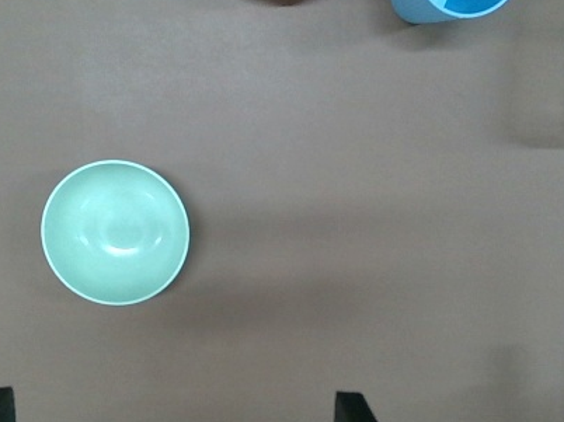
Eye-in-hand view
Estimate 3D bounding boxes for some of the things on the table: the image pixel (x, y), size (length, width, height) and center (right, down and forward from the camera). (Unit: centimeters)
1. mint green bowl: [114, 232], [13.5, 12.9, 4.0], [-15.7, 2.0, 50.8] cm

